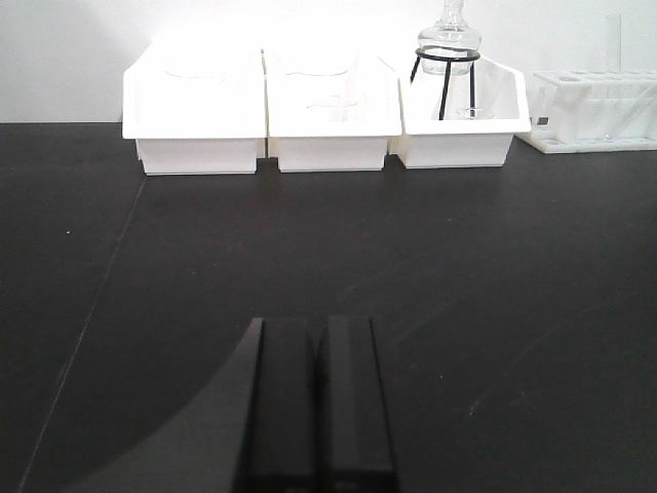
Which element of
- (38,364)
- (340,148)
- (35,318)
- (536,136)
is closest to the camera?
(38,364)

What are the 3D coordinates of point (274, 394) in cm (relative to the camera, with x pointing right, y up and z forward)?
(-0.7, -2.9, 8.7)

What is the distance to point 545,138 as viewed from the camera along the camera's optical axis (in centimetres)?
72.9

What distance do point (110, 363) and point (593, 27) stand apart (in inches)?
32.99

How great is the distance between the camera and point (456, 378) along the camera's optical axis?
330 mm

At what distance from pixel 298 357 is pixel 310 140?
0.515 m

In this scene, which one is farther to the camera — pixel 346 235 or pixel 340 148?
pixel 340 148

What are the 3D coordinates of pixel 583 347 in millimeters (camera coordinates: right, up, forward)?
(189, -87, 360)

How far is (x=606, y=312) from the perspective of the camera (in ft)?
1.296

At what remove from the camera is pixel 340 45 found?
29.78 inches

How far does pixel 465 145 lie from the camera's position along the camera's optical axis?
629 millimetres

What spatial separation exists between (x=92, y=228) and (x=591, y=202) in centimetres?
52.7

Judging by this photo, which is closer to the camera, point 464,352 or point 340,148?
point 464,352

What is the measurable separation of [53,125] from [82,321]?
0.480 meters

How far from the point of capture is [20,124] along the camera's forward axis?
0.744 meters

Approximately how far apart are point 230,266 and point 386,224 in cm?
16.7

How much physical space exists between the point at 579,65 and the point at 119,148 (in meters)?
0.721

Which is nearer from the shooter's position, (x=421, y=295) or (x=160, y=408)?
(x=160, y=408)

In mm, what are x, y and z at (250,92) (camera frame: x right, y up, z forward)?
(-73, 149, 577)

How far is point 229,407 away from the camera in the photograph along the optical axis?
80 millimetres

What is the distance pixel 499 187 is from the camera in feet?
1.967

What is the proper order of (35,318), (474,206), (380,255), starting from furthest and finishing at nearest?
1. (474,206)
2. (380,255)
3. (35,318)

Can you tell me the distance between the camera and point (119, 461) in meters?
0.067
